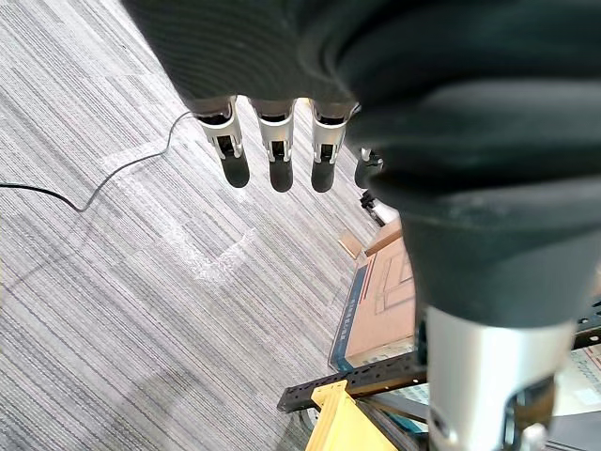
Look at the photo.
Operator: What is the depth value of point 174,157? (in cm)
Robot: 80.5
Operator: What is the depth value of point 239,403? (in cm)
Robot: 58.4
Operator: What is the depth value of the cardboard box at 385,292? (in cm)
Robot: 84.6
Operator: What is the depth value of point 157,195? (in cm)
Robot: 71.2
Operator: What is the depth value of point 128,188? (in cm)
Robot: 67.0
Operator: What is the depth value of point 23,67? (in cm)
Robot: 63.4
